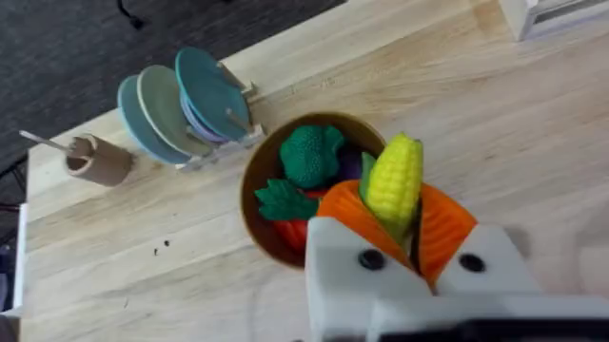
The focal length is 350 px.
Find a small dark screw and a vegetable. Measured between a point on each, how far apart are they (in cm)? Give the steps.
Small dark screw: at (371, 259), depth ≈ 11.3 cm
Vegetable: at (314, 142), depth ≈ 29.2 cm
Difference in the image plane ≈ 5.6 cm
Depth difference = 29.2 − 11.3 = 17.9 cm
Distance = √(difference in the image plane² + depth difference²) = √(5.6² + 17.9²) = 18.8 cm
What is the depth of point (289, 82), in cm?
45.1
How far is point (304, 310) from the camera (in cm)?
36.1
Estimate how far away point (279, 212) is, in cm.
28.9
